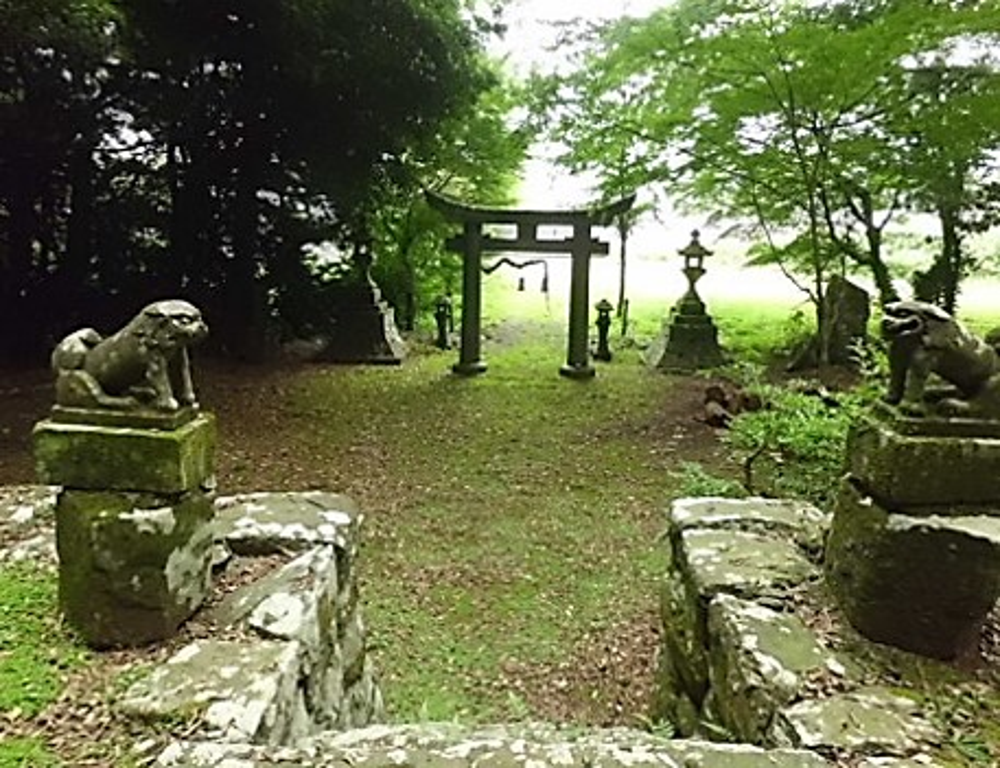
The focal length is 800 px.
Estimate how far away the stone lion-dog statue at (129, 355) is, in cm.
205.7
